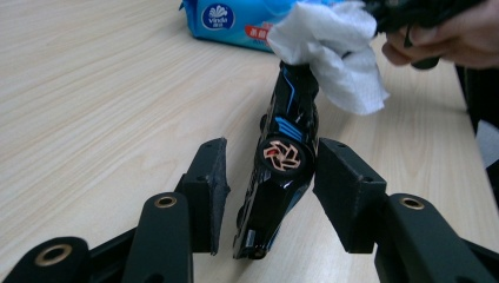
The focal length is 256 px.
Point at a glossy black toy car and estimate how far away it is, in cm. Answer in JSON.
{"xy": [283, 171], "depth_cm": 8.8}
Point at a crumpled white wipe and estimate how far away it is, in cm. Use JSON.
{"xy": [336, 50], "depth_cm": 15.4}
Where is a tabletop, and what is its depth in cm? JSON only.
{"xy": [106, 106], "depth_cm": 20.3}
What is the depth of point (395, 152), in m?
0.229
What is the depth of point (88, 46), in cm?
25.5
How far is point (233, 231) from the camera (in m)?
0.151
